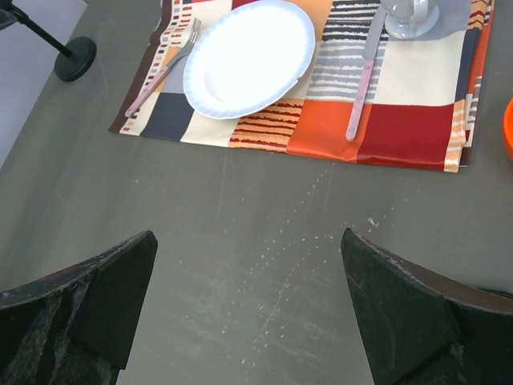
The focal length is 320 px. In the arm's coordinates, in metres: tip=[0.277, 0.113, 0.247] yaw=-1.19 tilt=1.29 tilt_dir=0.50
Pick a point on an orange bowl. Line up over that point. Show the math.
Orange bowl: pixel (508, 115)
Going straight down, the gripper lands at: (329, 288)
Gap right in the image ≈ 0.186 m
Gap up in the image ≈ 0.139 m
Image right, in the arm's axes = (cos(yaw), sin(yaw)) = (cos(-1.19), sin(-1.19)) = (0.372, -0.928)
Image up, in the arm's axes = (-sin(yaw), cos(yaw)) = (0.928, 0.372)
Move = gap right × image right + gap up × image up = 0.186 × (0.372, -0.928) + 0.139 × (0.928, 0.372) = (0.198, -0.121) m
Target = tip + move = (0.277, 0.113) + (0.198, -0.121) = (0.475, -0.008) m
Distance to move = √(0.198² + (-0.121)²) = 0.232 m
Lined up to begin with (within 0.02 m)? 0.232 ≥ 0.02, so no
